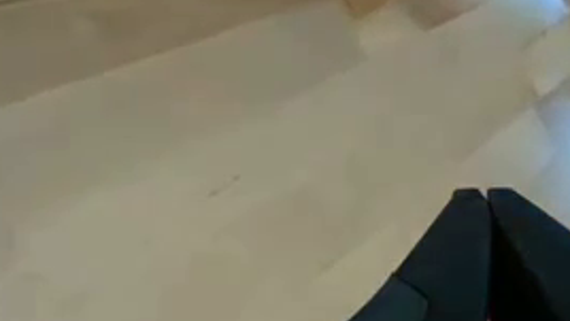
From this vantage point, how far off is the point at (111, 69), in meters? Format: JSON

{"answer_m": 0.345}

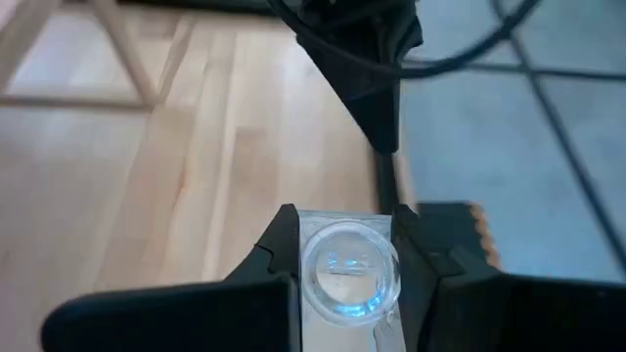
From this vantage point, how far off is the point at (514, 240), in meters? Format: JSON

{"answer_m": 1.261}

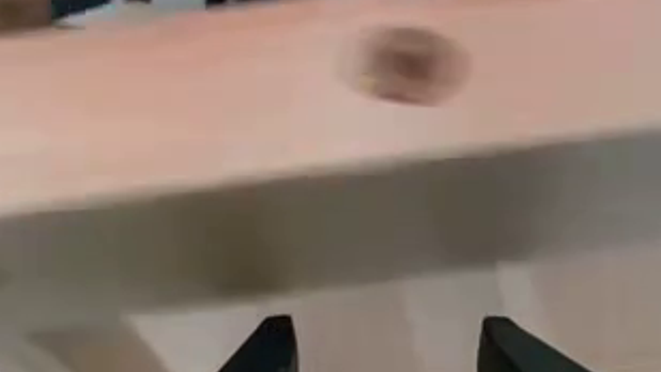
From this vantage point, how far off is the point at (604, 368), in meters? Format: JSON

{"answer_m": 0.216}

